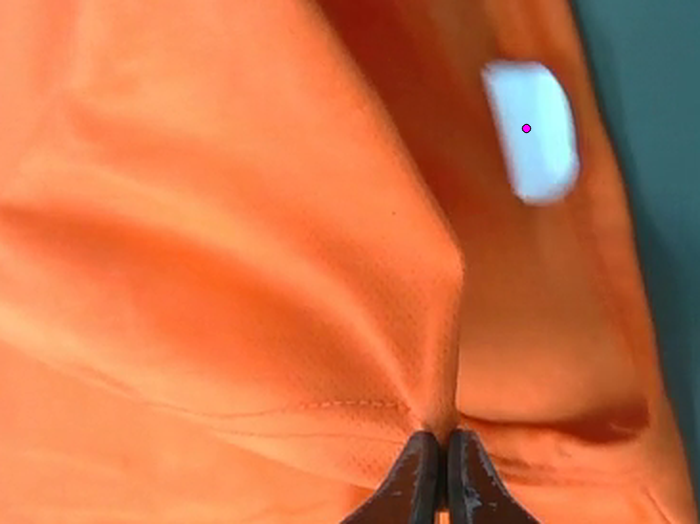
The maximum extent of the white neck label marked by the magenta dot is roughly 2.7 centimeters.
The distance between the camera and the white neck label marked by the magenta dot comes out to 14.7 centimeters.
